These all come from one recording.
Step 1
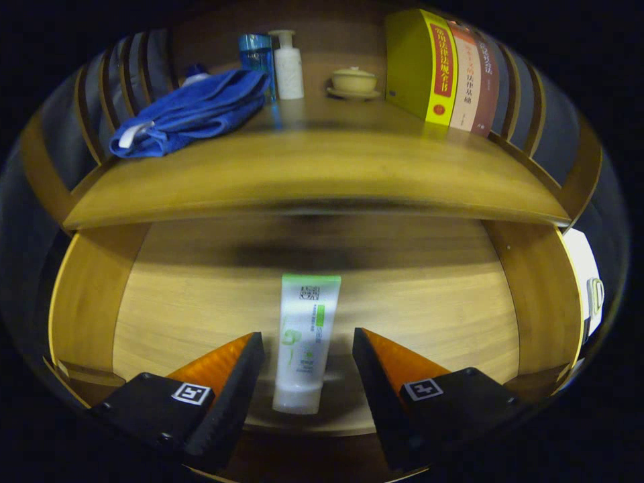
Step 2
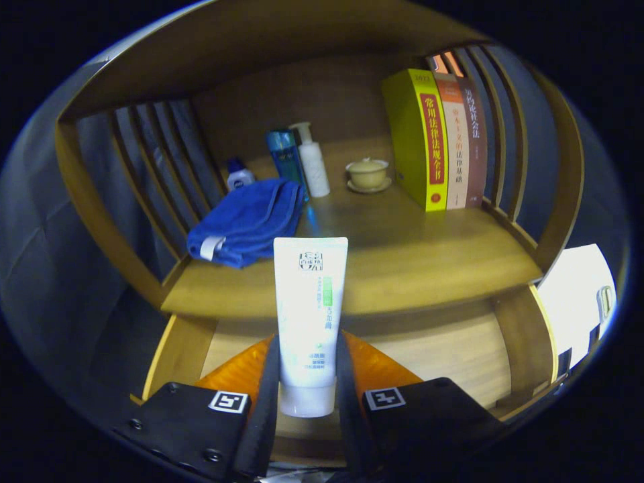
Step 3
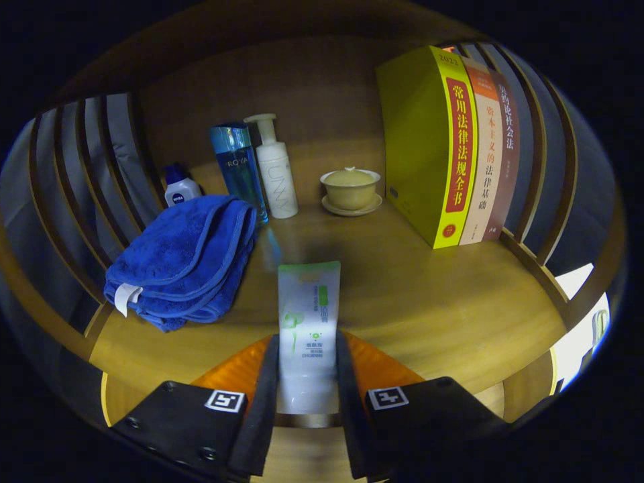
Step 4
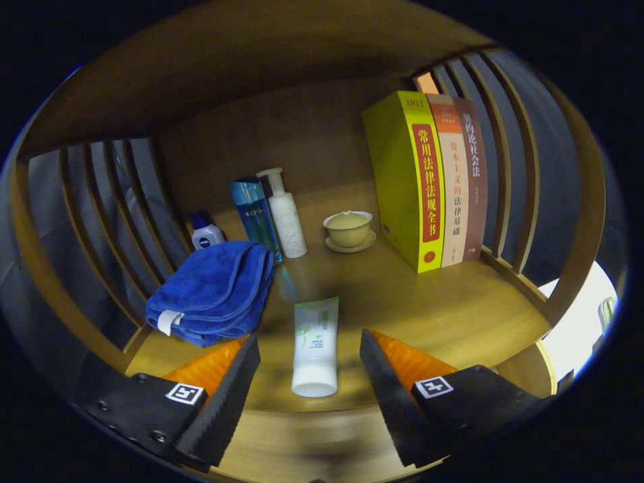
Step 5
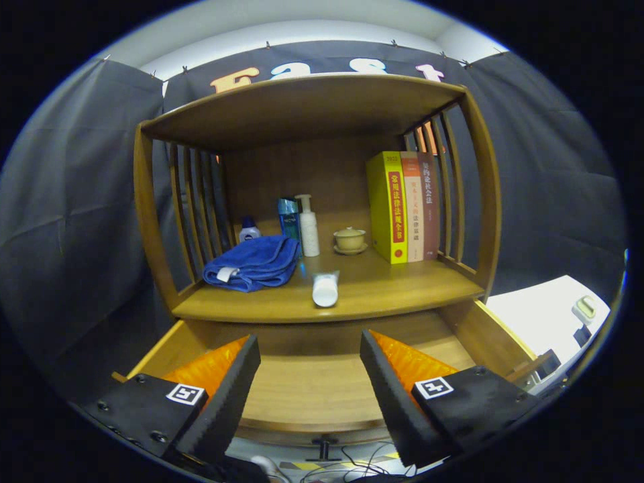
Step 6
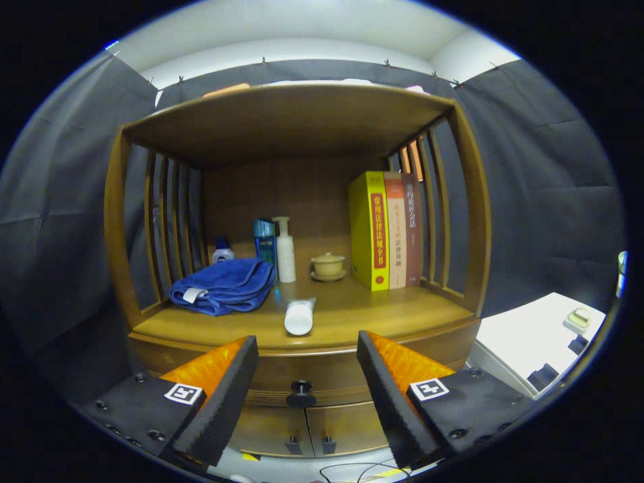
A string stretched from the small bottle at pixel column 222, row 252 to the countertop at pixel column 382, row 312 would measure 44.2 centimetres.
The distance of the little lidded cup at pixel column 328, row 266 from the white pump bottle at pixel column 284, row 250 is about 12.5 centimetres.
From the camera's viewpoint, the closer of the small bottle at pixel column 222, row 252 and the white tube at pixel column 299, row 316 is the white tube.
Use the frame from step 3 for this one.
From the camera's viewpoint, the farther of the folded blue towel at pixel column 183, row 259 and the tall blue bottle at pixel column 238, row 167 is the tall blue bottle.
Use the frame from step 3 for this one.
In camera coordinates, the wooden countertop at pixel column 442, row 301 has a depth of 17.0 centimetres.
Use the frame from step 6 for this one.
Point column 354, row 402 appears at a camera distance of 24.8 centimetres.
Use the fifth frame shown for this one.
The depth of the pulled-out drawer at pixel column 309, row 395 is 23.4 centimetres.
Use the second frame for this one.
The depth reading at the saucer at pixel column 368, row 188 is 40.4 centimetres.
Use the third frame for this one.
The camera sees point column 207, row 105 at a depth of 24.1 centimetres.
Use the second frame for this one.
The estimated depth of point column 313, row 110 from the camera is 36.9 centimetres.
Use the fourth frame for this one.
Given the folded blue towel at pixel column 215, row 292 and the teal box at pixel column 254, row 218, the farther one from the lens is the teal box.
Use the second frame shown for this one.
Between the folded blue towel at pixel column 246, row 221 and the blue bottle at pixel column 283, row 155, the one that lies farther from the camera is the blue bottle.
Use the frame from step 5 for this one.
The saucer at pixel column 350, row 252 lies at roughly 54.2 centimetres from the camera.
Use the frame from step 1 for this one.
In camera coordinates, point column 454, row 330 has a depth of 14.3 centimetres.
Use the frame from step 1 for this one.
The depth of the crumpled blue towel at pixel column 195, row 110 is 15.5 centimetres.
